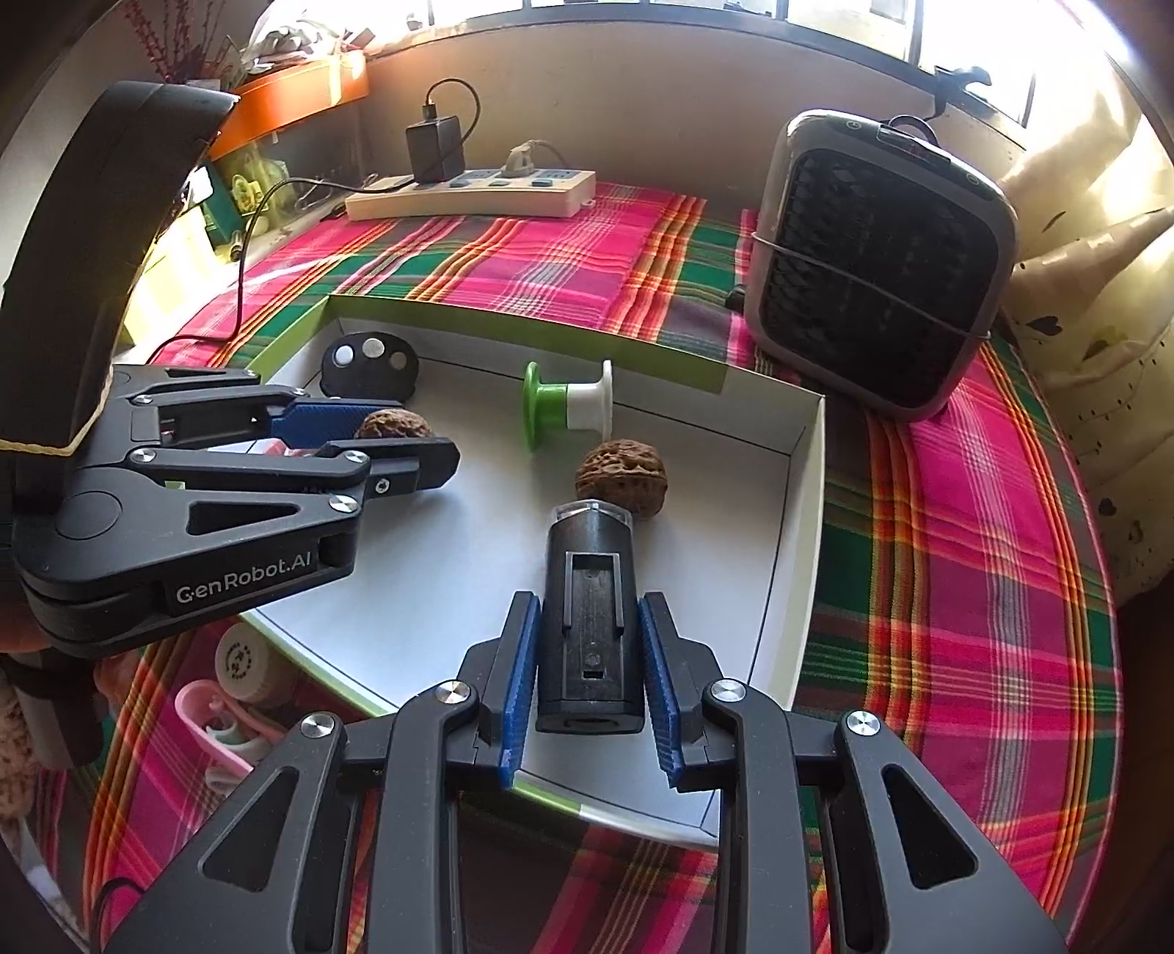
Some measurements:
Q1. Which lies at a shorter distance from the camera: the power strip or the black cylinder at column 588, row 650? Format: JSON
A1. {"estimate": "black cylinder"}

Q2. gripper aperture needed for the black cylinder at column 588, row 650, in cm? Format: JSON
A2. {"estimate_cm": 2.4}

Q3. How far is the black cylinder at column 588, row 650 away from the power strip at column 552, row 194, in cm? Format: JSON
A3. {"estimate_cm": 34.5}

